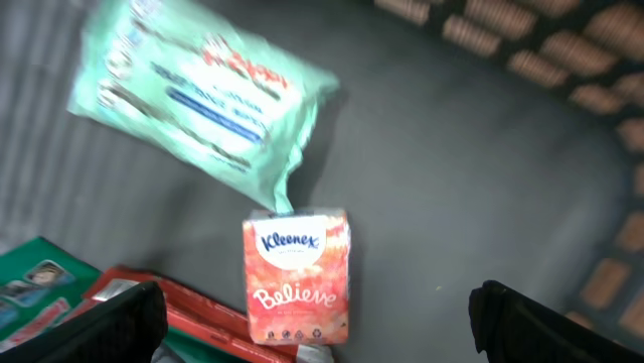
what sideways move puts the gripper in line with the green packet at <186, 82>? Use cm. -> 6.2 cm left
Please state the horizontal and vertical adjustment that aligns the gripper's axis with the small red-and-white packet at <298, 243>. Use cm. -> 1.2 cm left, then 3.1 cm down
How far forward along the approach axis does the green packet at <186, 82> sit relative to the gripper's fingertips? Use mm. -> 84 mm
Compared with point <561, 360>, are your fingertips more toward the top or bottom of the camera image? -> top
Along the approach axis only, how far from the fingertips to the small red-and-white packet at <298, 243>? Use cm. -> 6.7 cm
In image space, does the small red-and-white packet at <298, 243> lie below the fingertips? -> no
